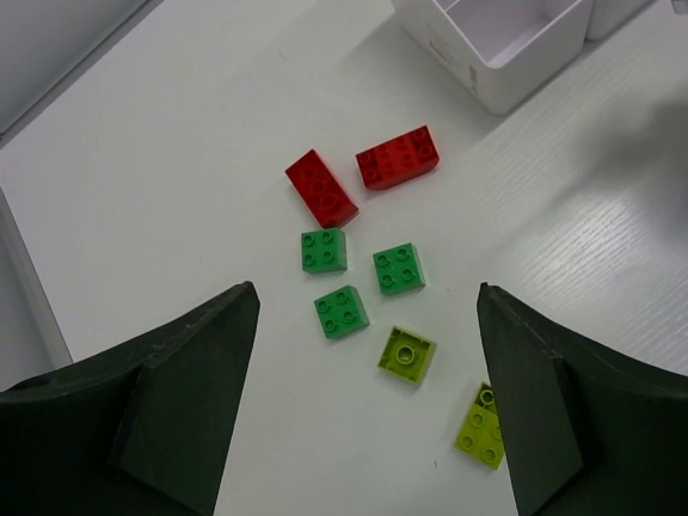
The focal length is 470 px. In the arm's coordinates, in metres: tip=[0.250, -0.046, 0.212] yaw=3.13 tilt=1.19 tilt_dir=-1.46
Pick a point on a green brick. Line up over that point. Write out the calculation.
Green brick: pixel (407, 355)
Spot straight below the gripper: (465, 343)
Gap right in the image ~ -0.040 m
Gap up in the image ~ -0.008 m
Image right, in the arm's axes = (cos(yaw), sin(yaw)) = (cos(3.13), sin(3.13)) = (-1.000, 0.012)
Image up, in the arm's axes = (-sin(yaw), cos(yaw)) = (-0.012, -1.000)
Move = gap right * image right + gap up * image up = -0.040 * (-1.000, 0.012) + (-0.008) * (-0.012, -1.000) = (0.040, 0.008) m
Goal = tip + move = (0.250, -0.046) + (0.040, 0.008) = (0.290, -0.038) m
Length of the move = sqrt(0.040**2 + 0.008**2) = 0.041 m
Already lined up (within 0.02 m)? 0.041 >= 0.02, so no
